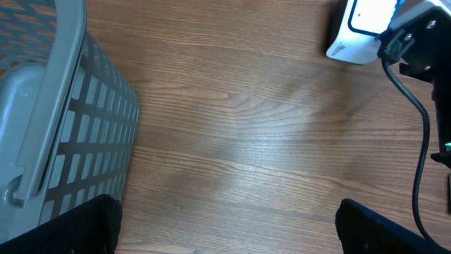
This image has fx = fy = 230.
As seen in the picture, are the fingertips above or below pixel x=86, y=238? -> above
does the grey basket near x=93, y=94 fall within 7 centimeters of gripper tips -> no
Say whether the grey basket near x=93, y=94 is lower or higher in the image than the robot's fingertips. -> higher
